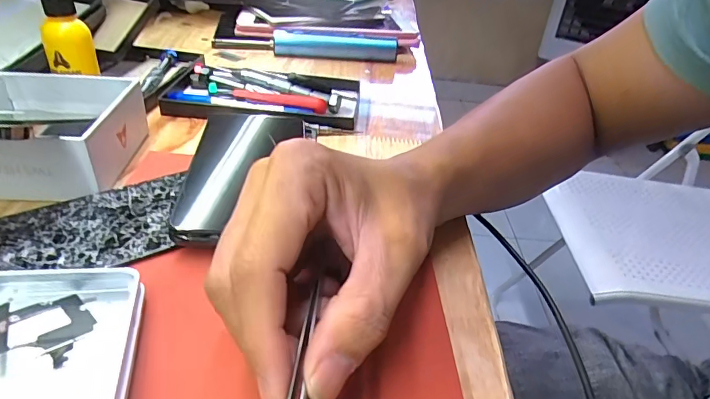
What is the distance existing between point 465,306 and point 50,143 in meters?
0.253

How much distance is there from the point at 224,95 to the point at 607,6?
1.588 metres

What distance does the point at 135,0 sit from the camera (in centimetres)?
47.3

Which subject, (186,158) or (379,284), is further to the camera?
(186,158)

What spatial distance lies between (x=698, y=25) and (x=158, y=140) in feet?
1.232

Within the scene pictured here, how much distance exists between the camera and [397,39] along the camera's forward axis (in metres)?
0.566

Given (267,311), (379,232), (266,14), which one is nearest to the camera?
(267,311)

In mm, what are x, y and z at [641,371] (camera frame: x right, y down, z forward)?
(225, 135, 360)

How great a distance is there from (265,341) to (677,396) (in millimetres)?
355

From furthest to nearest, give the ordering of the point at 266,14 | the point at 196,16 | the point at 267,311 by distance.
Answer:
1. the point at 196,16
2. the point at 266,14
3. the point at 267,311

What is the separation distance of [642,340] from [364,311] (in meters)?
1.268

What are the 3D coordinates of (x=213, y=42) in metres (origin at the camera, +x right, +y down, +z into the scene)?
(-0.165, -0.183, 0.534)

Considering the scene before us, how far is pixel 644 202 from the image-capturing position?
887 mm

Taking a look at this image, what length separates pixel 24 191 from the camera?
28.2cm

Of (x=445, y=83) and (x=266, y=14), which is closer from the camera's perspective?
(x=445, y=83)

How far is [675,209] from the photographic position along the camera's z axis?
2.868 feet

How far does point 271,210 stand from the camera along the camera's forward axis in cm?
16.1

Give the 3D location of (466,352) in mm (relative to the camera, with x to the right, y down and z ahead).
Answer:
(53, 73, 219)

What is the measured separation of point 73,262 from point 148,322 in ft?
0.199

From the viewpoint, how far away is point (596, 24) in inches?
62.03

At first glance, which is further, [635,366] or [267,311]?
[635,366]

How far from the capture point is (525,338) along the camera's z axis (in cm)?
38.9

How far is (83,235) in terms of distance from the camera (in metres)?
0.252
